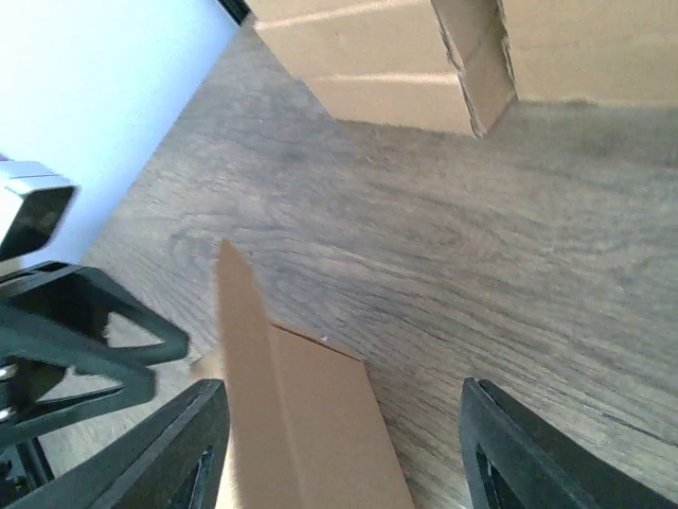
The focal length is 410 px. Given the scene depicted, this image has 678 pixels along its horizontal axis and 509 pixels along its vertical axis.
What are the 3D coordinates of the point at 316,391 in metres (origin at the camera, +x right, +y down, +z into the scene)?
(-0.011, 0.074, 0.221)

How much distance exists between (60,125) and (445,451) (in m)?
0.70

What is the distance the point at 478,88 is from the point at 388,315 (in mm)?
182

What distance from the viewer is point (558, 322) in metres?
0.24

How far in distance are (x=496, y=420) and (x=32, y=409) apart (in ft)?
0.73

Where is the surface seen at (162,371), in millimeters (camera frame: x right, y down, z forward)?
(-177, 119, 418)

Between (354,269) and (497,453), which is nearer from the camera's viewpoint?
(497,453)

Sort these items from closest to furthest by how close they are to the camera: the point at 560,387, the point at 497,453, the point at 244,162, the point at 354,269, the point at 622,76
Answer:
the point at 497,453
the point at 560,387
the point at 622,76
the point at 354,269
the point at 244,162

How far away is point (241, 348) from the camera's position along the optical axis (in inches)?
6.81

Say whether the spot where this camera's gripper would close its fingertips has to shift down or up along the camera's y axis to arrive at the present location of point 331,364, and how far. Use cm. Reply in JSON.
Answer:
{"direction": "down", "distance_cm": 3.4}

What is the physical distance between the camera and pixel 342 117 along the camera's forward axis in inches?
17.39

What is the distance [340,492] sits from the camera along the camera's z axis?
7.22 inches

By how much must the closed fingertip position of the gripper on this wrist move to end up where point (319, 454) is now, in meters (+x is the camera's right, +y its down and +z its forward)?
(-0.010, 0.056, 0.092)

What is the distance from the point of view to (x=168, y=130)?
2.264 ft

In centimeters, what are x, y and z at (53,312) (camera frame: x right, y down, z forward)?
(-16.3, 3.3, 23.5)

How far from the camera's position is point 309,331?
1.119 feet

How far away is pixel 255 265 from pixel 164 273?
153mm

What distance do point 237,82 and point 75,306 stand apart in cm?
48.9

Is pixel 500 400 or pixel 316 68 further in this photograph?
pixel 316 68

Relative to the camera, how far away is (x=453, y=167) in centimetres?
33.8

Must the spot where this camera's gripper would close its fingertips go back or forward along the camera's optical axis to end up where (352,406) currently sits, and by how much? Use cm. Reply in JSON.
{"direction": "forward", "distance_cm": 15.2}

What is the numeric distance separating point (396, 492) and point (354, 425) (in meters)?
0.04

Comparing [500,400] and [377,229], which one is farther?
[377,229]

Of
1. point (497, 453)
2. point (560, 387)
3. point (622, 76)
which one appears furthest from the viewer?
point (622, 76)

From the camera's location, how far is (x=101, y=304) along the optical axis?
246mm

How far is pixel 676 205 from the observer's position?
0.24 m

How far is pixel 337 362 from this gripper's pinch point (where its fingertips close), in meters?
0.18
